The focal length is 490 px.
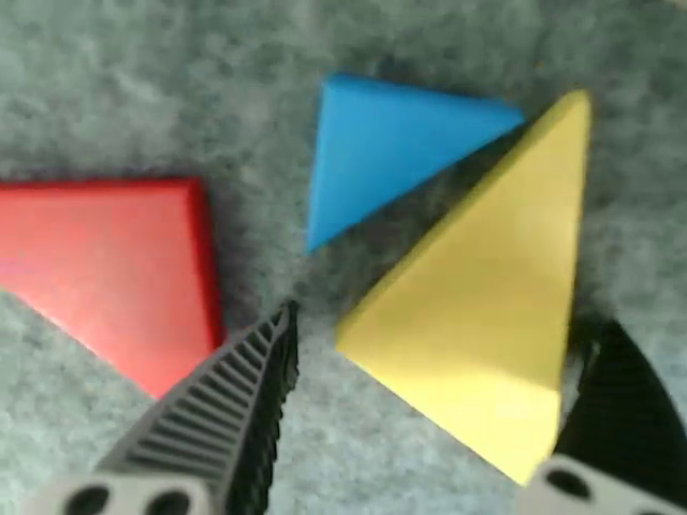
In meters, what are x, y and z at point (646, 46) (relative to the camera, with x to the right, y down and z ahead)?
(0.053, -0.035, 0.083)

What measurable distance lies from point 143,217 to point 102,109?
0.073 ft

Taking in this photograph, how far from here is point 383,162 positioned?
8.5 cm

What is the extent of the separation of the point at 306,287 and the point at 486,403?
0.04m

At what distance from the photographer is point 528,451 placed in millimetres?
107

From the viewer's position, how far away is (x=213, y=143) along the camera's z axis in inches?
3.73

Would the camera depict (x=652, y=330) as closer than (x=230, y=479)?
No

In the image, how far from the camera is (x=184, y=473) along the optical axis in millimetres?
76

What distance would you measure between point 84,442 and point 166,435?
62 millimetres

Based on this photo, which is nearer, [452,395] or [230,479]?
[230,479]

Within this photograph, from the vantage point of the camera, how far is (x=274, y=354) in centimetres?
9.9

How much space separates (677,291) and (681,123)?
0.03 metres

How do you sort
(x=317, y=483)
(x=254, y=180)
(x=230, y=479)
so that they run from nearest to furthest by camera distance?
1. (x=230, y=479)
2. (x=254, y=180)
3. (x=317, y=483)

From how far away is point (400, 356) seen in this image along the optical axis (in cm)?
9.9

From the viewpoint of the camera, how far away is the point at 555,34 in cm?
8.3

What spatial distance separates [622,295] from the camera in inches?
3.95

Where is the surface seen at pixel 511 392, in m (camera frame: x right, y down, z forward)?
(0.037, 0.029, 0.101)
